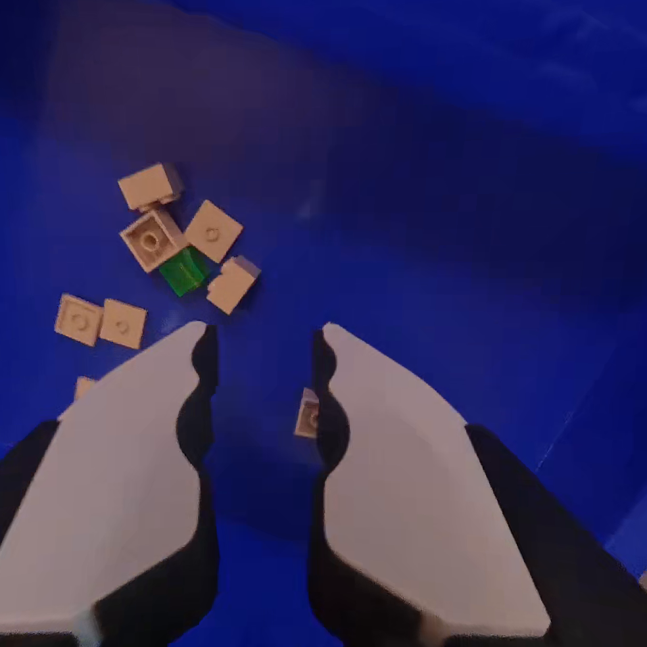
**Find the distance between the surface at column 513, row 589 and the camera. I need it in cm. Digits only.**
6.7

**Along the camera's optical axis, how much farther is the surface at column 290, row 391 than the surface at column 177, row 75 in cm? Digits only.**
3.0

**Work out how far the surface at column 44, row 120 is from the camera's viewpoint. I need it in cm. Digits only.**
18.2

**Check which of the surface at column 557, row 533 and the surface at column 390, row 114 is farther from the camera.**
surface at column 390, row 114

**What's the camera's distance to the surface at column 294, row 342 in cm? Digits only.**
20.3

